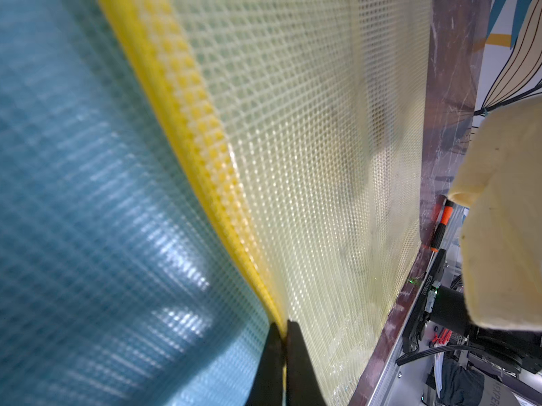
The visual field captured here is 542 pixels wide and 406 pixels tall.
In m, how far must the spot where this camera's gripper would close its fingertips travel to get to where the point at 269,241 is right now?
0.035

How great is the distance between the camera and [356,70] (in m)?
0.106

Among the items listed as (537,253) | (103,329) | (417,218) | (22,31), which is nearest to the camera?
(22,31)

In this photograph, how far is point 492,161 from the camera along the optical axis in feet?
0.430

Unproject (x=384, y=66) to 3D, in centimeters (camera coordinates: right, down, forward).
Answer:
(6.6, -7.4, 12.8)

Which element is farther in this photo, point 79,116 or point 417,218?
point 417,218

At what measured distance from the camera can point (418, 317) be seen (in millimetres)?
355

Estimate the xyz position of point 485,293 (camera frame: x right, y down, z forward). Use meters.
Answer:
(0.104, 0.041, 0.104)

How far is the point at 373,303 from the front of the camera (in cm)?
20.0

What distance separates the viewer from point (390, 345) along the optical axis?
305 mm

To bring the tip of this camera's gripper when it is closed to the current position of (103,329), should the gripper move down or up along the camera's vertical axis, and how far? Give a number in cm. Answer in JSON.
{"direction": "up", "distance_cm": 1.8}

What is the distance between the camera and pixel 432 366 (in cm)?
67.6

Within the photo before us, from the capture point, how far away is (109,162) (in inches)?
2.17

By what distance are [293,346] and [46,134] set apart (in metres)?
0.084

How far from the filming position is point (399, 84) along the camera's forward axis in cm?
14.9

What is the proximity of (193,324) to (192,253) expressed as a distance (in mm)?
25

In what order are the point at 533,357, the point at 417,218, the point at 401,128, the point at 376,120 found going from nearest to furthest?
the point at 376,120 → the point at 401,128 → the point at 417,218 → the point at 533,357

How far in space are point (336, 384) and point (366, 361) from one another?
0.066 meters

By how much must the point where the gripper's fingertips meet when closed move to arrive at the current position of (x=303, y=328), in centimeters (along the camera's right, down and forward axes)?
(1.3, 1.7, 3.4)

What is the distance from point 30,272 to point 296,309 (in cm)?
10.3

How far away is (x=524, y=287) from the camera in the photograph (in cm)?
9.2

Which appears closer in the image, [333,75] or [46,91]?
[46,91]

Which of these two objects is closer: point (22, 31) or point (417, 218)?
point (22, 31)

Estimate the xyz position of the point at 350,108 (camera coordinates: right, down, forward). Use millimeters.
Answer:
(39, -43, 109)

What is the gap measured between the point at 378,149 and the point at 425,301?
0.349 meters

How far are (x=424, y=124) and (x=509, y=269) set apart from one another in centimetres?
15.5

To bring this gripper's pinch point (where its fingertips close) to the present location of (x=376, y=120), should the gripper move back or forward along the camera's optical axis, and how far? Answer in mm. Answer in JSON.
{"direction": "forward", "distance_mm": 40}
